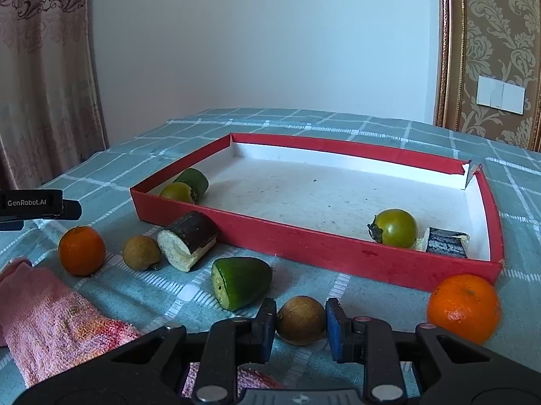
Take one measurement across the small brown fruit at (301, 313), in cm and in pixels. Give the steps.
True size ≈ 2.3 cm
Endpoints: (301, 295), (301, 345)
Size in pixels = 345 - 295 = 50 px
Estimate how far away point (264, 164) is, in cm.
37.2
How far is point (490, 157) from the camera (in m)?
0.424
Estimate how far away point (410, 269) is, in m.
0.177
